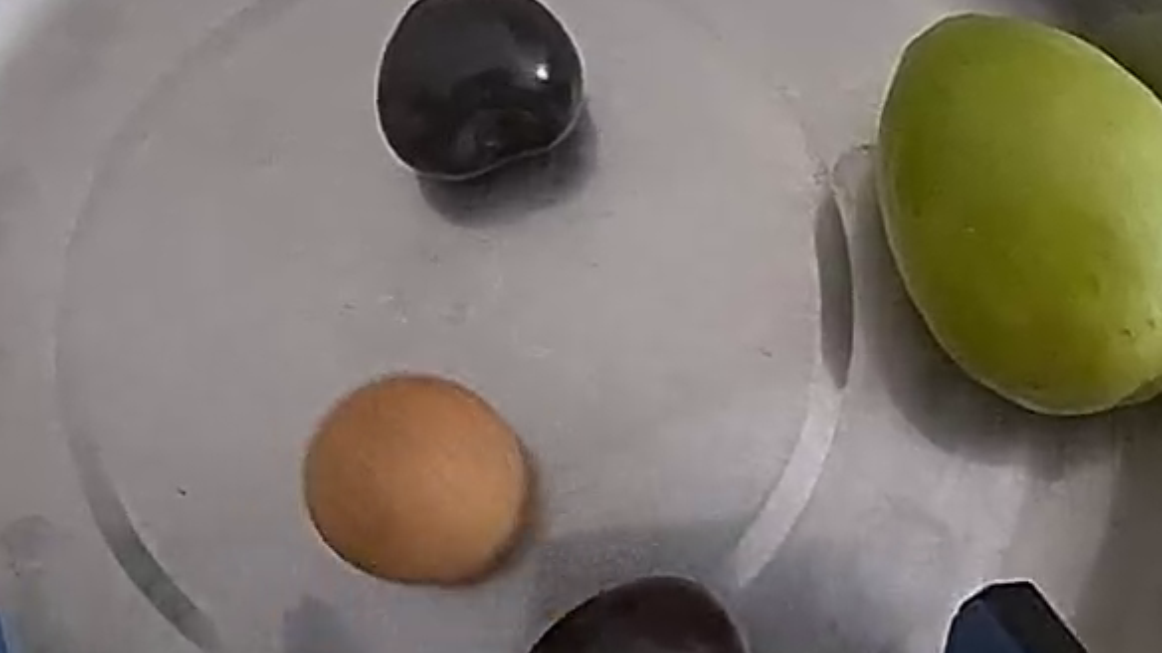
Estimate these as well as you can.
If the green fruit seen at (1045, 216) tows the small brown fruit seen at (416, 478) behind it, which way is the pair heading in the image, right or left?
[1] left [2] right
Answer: [2]
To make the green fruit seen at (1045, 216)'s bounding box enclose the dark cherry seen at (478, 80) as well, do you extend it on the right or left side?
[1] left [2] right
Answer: [1]
